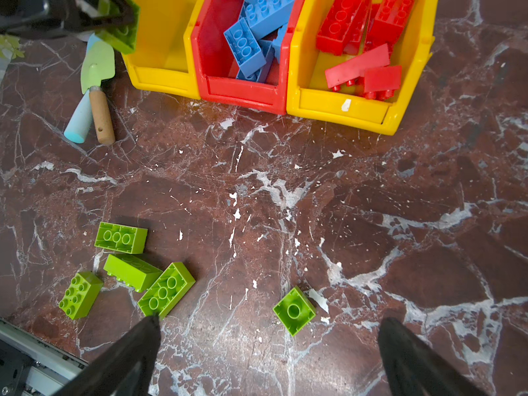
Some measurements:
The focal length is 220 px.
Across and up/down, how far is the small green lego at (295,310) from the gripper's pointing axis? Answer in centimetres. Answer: 3 centimetres right, 12 centimetres down.
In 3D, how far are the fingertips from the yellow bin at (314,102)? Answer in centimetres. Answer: 22 centimetres.
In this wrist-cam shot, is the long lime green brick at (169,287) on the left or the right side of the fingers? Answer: Left.
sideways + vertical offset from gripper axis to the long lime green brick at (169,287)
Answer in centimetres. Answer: 11 centimetres left, 12 centimetres down.
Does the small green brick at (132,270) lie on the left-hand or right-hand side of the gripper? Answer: Left.
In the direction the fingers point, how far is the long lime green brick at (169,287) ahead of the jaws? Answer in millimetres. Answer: 133 millimetres.
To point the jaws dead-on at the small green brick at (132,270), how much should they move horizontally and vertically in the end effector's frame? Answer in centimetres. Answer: 16 centimetres left, 11 centimetres down.
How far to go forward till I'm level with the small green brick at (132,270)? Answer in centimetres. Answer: 15 centimetres.
